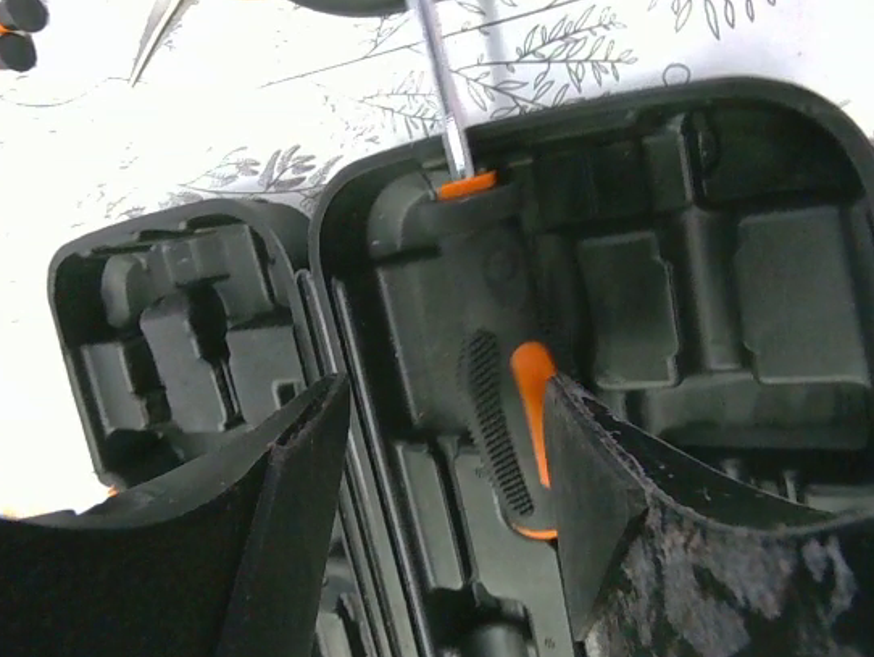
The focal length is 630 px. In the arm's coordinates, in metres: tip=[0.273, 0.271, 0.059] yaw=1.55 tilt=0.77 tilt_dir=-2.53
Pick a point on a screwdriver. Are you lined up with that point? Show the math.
Screwdriver: pixel (471, 215)
Spot straight below the gripper: (478, 366)
Gap right in the picture ≈ 0.000 m
Gap up in the picture ≈ 0.039 m
Picture right, in the arm's axes = (cos(yaw), sin(yaw)) = (cos(1.55), sin(1.55)) = (0.021, 1.000)
Picture up, in the arm's axes = (-sin(yaw), cos(yaw)) = (-1.000, 0.021)
Move = gap right × picture right + gap up × picture up = 0.000 × (0.021, 1.000) + 0.039 × (-1.000, 0.021) = (-0.039, 0.001) m
Goal = tip + move = (0.273, 0.271) + (-0.039, 0.001) = (0.234, 0.272) m
Distance to move = √((-0.039)² + 0.001²) = 0.039 m
Lined up (within 0.02 m)? 0.039 ≥ 0.02, so no
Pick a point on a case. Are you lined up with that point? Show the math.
Case: pixel (708, 223)
Spot straight below the gripper: (478, 366)
Gap right in the picture ≈ 0.050 m
Gap up in the picture ≈ 0.038 m
Picture right, in the arm's axes = (cos(yaw), sin(yaw)) = (cos(1.55), sin(1.55)) = (0.021, 1.000)
Picture up, in the arm's axes = (-sin(yaw), cos(yaw)) = (-1.000, 0.021)
Move = gap right × picture right + gap up × picture up = 0.050 × (0.021, 1.000) + 0.038 × (-1.000, 0.021) = (-0.037, 0.051) m
Goal = tip + move = (0.273, 0.271) + (-0.037, 0.051) = (0.236, 0.322) m
Distance to move = √((-0.037)² + 0.051²) = 0.063 m
Lined up (within 0.02 m)? 0.063 ≥ 0.02, so no
